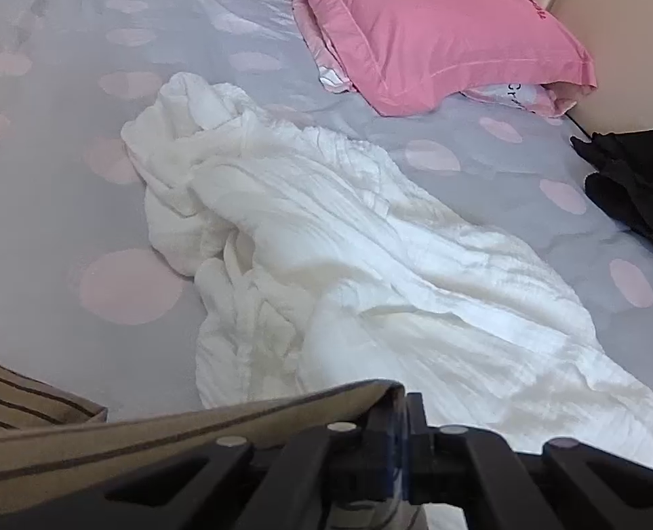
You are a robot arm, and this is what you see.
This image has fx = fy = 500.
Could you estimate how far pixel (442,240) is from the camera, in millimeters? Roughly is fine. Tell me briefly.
Looking through the camera, pixel (442,240) is about 383 millimeters away.

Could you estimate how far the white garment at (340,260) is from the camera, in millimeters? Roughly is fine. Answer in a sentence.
Looking through the camera, the white garment at (340,260) is about 306 millimeters away.

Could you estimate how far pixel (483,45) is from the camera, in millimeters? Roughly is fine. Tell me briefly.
Looking through the camera, pixel (483,45) is about 682 millimeters away.

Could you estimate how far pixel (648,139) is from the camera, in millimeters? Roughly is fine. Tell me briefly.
Looking through the camera, pixel (648,139) is about 623 millimeters away.

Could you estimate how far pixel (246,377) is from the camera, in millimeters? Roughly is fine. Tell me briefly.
Looking through the camera, pixel (246,377) is about 259 millimeters away.

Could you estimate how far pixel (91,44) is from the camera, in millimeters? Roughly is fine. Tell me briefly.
Looking through the camera, pixel (91,44) is about 574 millimeters away.

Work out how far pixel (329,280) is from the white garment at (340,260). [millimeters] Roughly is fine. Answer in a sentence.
A string stretched from pixel (329,280) to the white garment at (340,260) would measure 29 millimeters.

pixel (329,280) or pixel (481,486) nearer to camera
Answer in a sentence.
When pixel (329,280) and pixel (481,486) are compared by distance to the camera, the closer is pixel (481,486).

